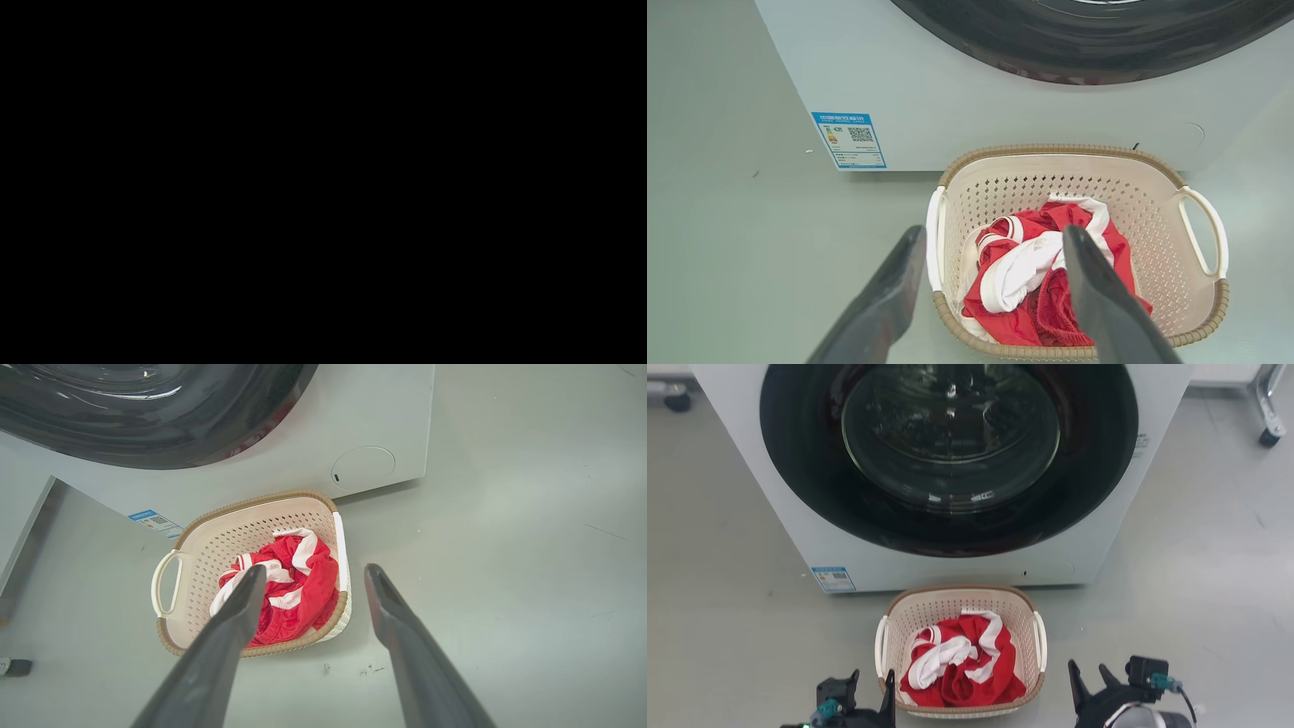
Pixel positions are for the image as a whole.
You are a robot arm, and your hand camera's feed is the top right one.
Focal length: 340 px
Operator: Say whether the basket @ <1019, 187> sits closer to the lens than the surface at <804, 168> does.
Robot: yep
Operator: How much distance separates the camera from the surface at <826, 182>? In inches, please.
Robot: 22 in
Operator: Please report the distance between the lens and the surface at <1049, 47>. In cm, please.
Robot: 33 cm
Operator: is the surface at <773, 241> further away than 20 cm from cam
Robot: yep
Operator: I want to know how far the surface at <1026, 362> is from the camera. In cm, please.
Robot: 40 cm
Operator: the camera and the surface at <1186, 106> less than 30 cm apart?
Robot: nope
